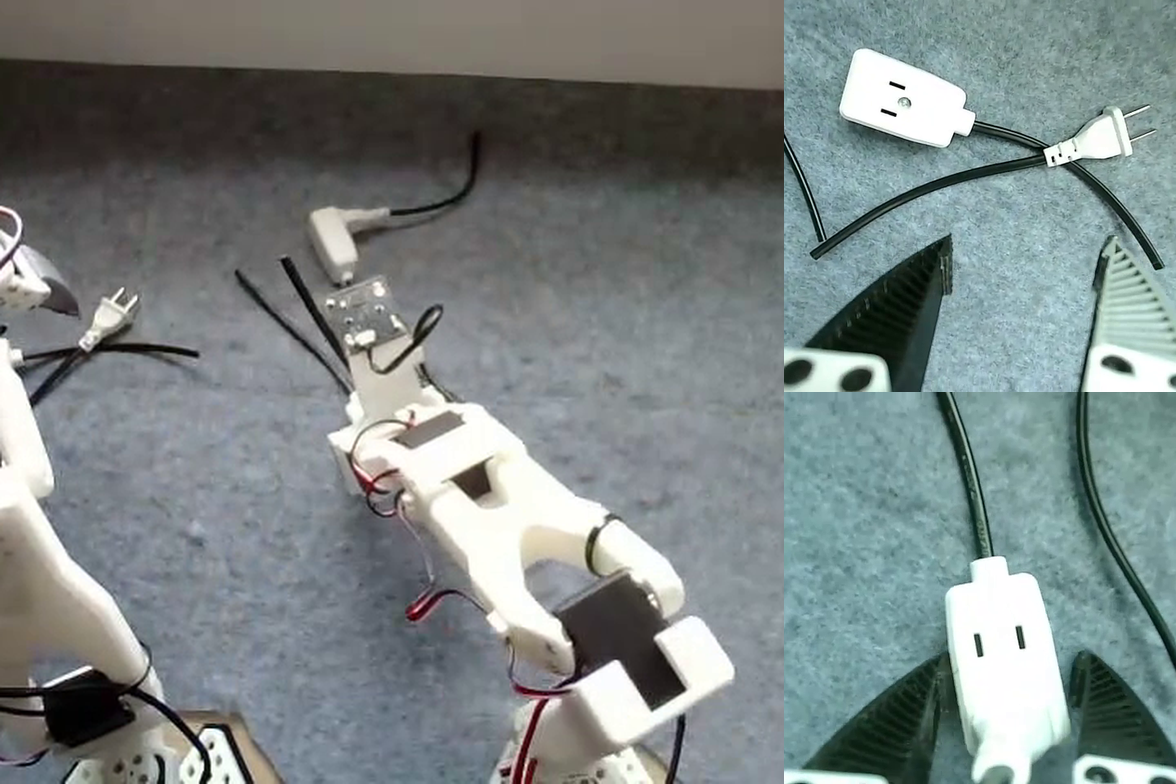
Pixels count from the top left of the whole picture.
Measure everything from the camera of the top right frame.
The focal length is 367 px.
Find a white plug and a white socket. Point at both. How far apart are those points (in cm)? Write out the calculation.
White plug: pixel (1100, 137), depth ≈ 16.9 cm
White socket: pixel (905, 98), depth ≈ 15.3 cm
Gap across the image ≈ 8.8 cm
Depth gap = 16.9 - 15.3 = 1.6 cm
Straight-line distance = sqrt(gap across the image^2 + depth gap^2) = sqrt(8.8^2 + 1.6^2) = 8.9 cm
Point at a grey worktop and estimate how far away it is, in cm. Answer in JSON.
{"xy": [1035, 48], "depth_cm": 16.6}
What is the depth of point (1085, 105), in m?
0.17
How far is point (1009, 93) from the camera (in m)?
0.17
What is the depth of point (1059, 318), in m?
0.22
